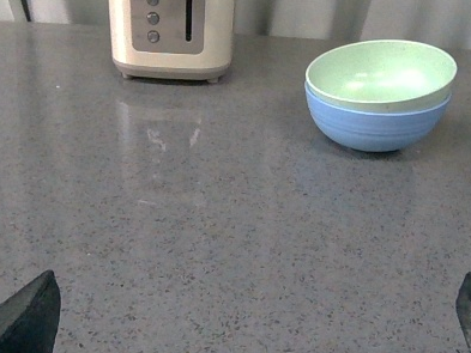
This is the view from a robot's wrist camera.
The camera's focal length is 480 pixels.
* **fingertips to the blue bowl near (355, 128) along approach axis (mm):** 319
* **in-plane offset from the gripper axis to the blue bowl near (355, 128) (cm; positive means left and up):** -12, -10
